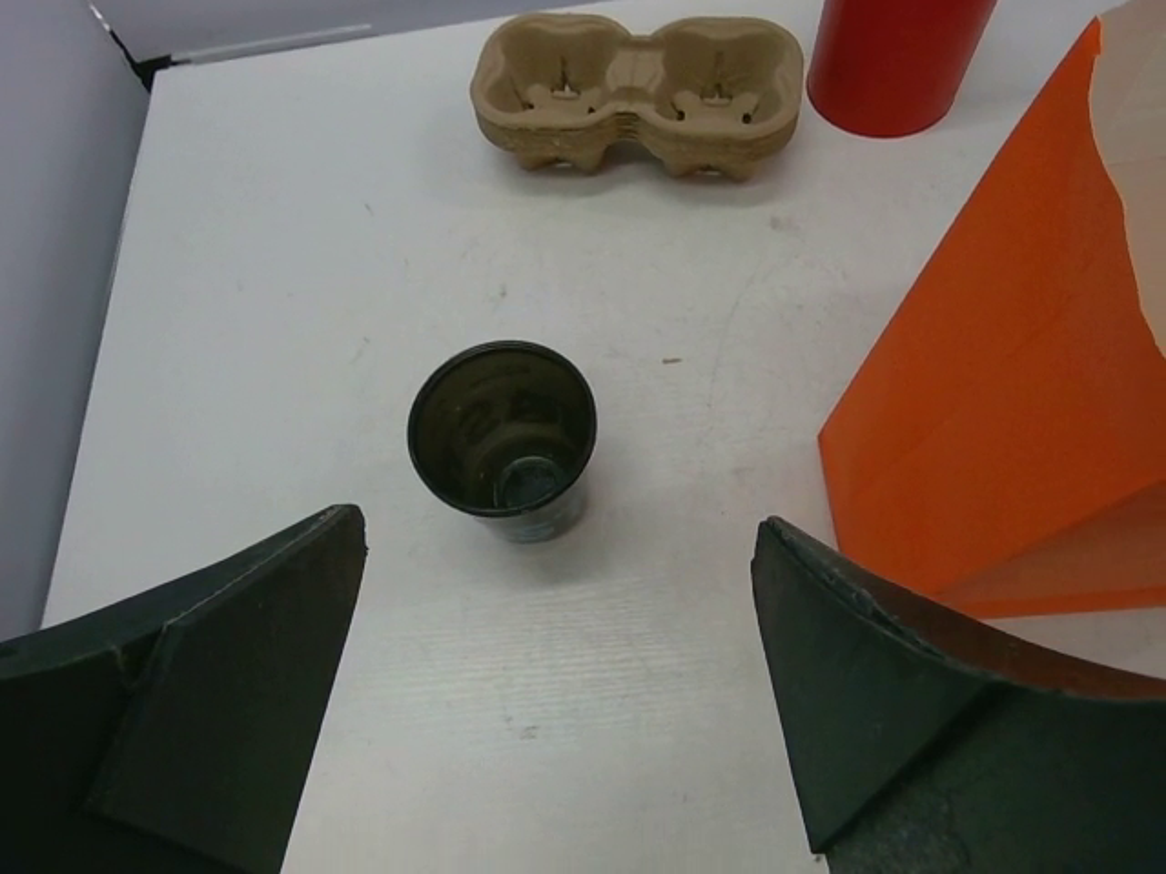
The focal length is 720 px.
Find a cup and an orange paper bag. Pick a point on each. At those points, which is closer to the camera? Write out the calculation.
Cup: at (503, 417), depth ≈ 40.1 cm
Orange paper bag: at (993, 441), depth ≈ 21.4 cm
Compare the depths: 21.4 < 40.1
Answer: orange paper bag
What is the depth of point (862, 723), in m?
0.09
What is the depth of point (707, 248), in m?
0.48
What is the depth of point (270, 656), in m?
0.11
